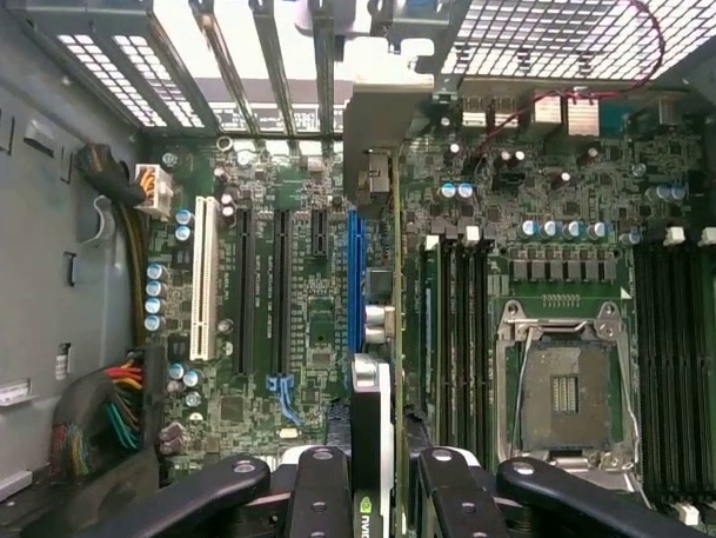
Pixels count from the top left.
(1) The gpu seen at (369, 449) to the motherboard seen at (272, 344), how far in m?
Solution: 0.136 m.
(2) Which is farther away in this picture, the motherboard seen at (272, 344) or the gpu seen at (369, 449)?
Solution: The motherboard.
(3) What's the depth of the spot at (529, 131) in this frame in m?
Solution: 0.255 m.
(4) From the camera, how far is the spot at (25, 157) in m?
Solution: 0.165 m.
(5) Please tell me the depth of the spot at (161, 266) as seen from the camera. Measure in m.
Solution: 0.247 m.
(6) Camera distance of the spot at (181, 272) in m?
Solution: 0.251 m.
